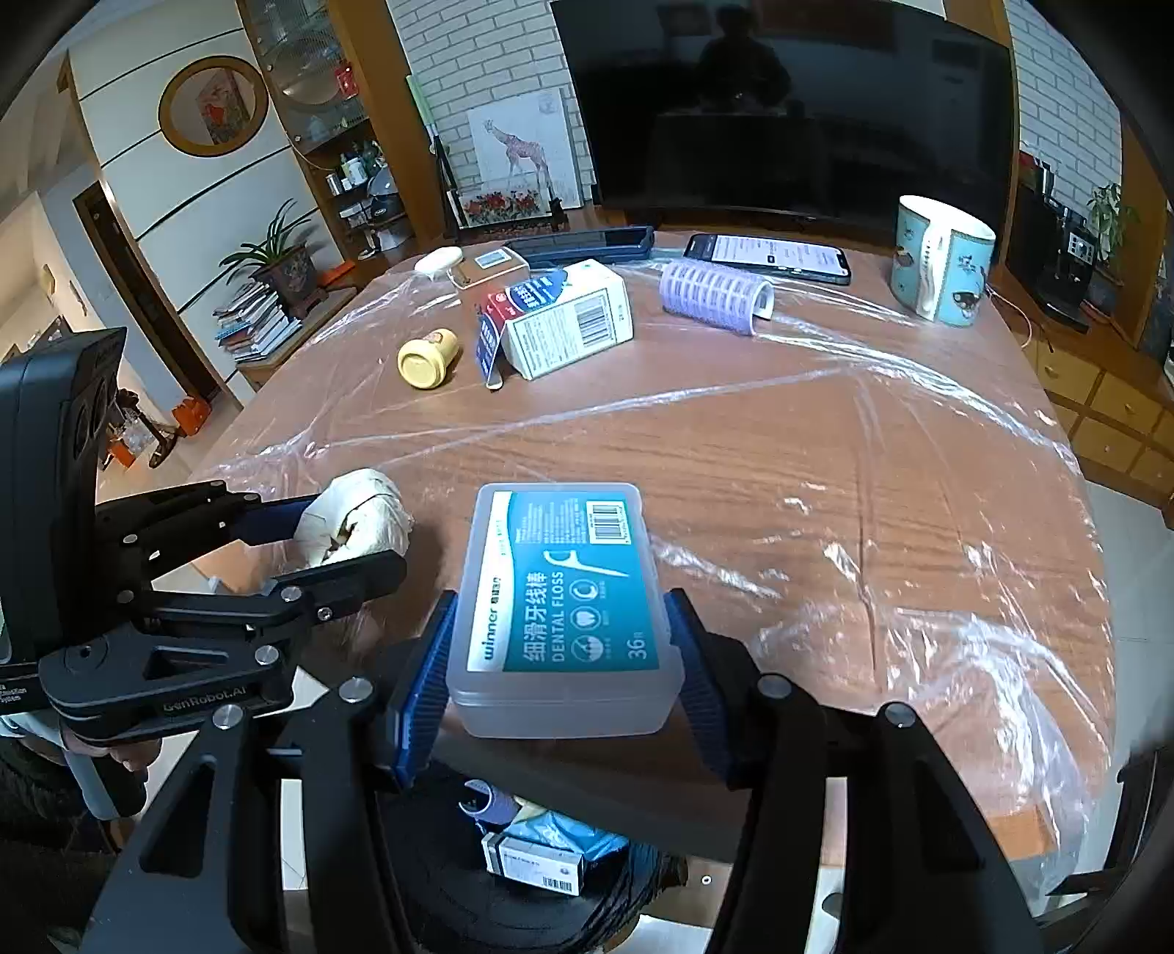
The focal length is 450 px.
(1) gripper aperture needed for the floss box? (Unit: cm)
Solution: 5.1 centimetres
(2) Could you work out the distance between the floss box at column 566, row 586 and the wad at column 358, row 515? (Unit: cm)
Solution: 9.5 centimetres
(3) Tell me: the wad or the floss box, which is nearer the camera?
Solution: The floss box
